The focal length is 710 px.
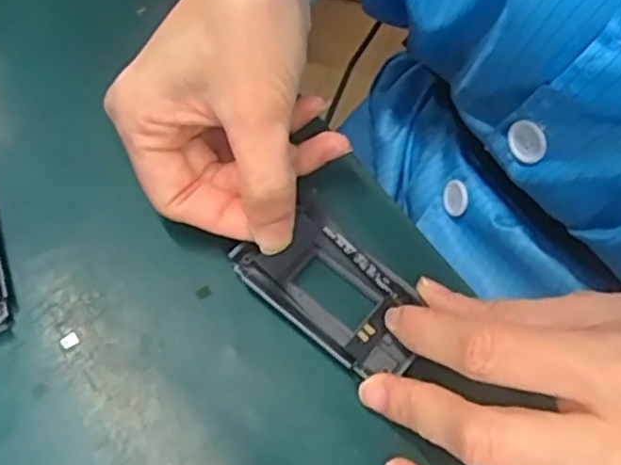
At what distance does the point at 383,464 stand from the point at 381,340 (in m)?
0.041

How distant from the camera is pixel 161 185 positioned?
10.44 inches

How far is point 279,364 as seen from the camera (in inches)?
10.50

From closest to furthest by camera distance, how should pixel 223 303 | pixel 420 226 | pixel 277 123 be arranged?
pixel 277 123
pixel 223 303
pixel 420 226

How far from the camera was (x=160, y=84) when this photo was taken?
0.251 metres

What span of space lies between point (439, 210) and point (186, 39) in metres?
0.210

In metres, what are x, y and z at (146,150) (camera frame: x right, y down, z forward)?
(-0.061, -0.031, 0.258)

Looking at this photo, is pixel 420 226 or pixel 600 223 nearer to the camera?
pixel 600 223

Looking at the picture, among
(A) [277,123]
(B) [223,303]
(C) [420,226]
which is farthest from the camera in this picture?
(C) [420,226]

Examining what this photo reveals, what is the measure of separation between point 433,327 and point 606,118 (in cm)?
11.9

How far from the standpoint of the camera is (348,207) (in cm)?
29.6

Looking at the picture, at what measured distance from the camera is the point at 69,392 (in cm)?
25.8

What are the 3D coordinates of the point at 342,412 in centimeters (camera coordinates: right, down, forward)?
(1.0, 6.1, 25.9)

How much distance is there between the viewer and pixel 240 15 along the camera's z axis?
9.53 inches

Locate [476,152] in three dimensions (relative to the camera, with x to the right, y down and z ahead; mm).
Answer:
(95, -48, 413)

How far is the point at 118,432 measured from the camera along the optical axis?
25.2cm

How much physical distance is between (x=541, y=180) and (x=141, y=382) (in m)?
0.187

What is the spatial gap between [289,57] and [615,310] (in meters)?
0.137

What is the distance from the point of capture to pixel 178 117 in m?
0.255

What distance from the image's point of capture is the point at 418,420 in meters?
0.233

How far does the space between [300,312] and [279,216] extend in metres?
0.038
